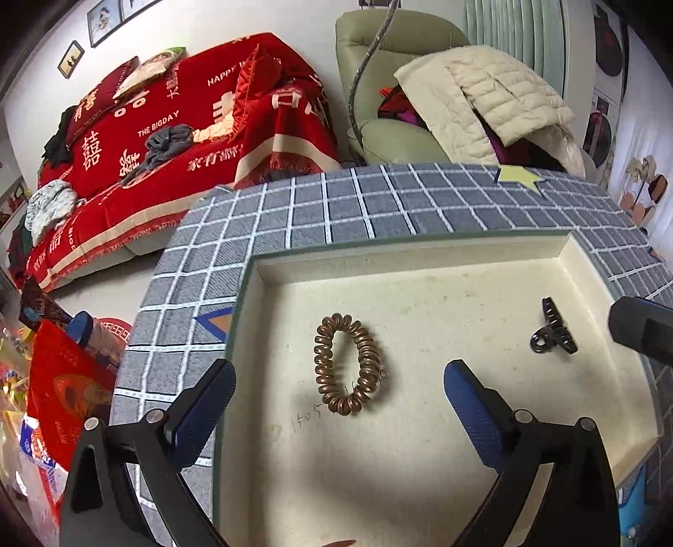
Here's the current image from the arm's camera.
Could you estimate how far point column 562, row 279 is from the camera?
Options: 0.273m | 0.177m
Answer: 0.177m
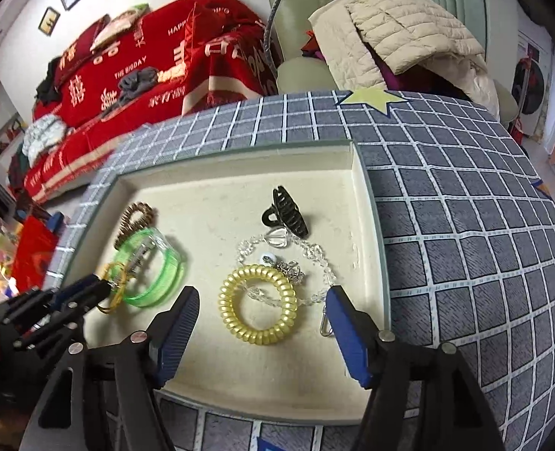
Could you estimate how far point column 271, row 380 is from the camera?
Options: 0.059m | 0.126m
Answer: 0.126m
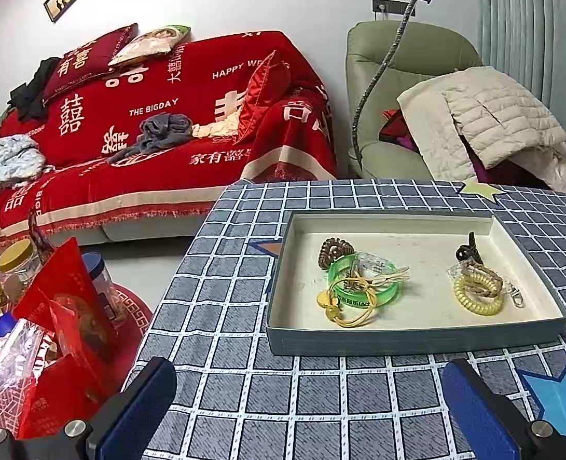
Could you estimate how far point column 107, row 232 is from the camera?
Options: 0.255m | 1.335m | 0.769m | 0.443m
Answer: 1.335m
